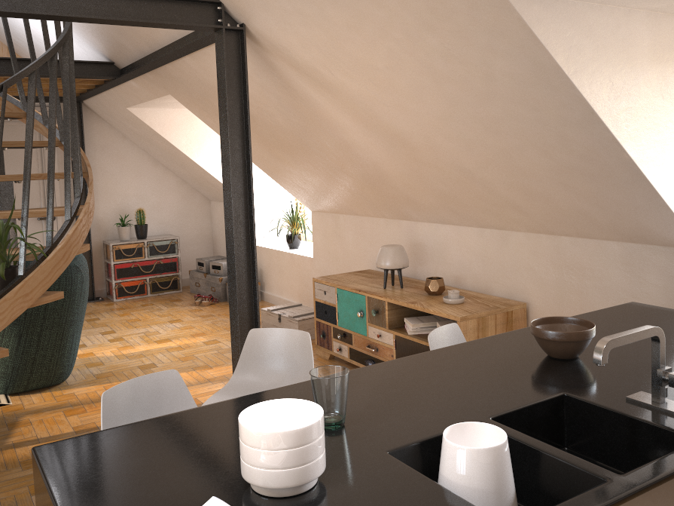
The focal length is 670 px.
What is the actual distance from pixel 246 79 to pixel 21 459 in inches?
97.1

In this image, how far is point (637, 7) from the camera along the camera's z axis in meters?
2.80

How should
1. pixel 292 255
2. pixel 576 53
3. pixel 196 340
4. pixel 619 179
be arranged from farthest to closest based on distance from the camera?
1. pixel 292 255
2. pixel 196 340
3. pixel 619 179
4. pixel 576 53

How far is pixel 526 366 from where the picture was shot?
2.14m

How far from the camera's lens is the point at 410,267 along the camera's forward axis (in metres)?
5.29

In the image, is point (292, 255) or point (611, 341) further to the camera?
point (292, 255)

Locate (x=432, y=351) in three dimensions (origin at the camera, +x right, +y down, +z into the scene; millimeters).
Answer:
(334, 340, 2348)

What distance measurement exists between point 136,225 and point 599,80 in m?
6.52

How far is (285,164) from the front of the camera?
567 centimetres

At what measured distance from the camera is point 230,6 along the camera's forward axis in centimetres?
366

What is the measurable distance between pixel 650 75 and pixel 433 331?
150cm

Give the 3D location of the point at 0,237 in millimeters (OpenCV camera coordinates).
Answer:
(-1895, -87, 3790)

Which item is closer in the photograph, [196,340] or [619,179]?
[619,179]

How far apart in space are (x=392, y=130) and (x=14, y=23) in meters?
4.46

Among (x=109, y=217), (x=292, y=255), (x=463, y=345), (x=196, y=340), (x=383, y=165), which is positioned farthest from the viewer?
(x=109, y=217)

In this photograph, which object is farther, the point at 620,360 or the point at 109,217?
the point at 109,217

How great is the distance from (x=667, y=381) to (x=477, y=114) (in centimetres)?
184

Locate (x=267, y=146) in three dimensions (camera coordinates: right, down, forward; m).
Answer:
(-0.58, -0.88, 5.51)

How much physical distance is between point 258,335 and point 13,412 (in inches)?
97.1

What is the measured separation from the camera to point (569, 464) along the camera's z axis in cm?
149

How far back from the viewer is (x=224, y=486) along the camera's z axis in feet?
4.77

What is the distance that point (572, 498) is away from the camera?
1.34 metres

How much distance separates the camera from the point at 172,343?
19.8 ft
